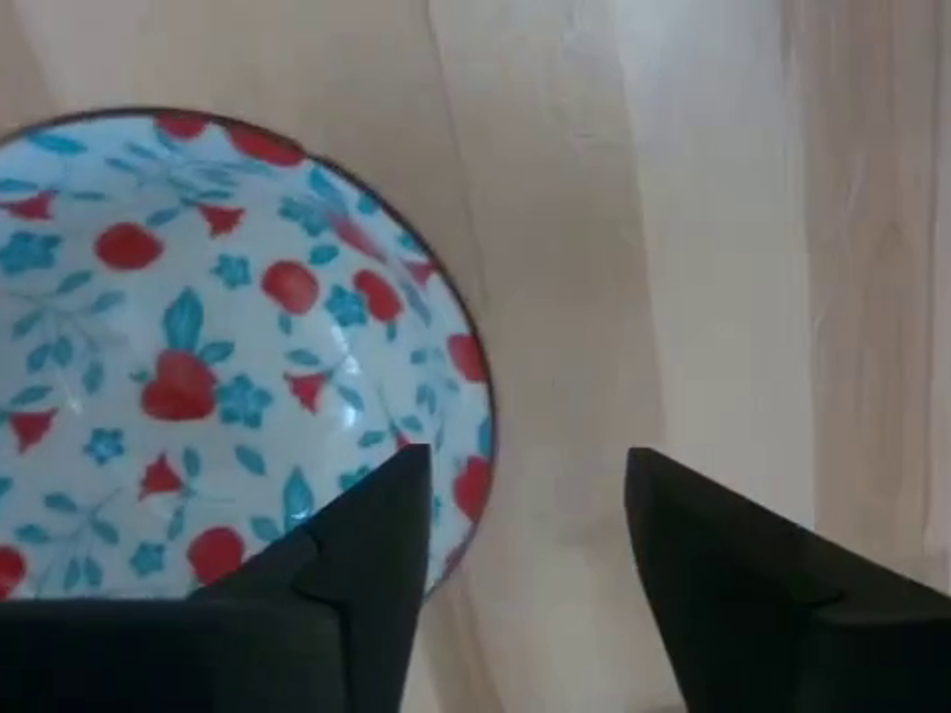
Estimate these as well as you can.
Query: How far forward is the floral bowl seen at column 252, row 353, measured from the fingertips along where the gripper points? (Unit: cm) No need to be exact.
Result: 7 cm
Query: Could you tell me how far to the left or right the floral bowl is from the fingers? (Unit: cm) No need to be exact.
Result: left: 7 cm
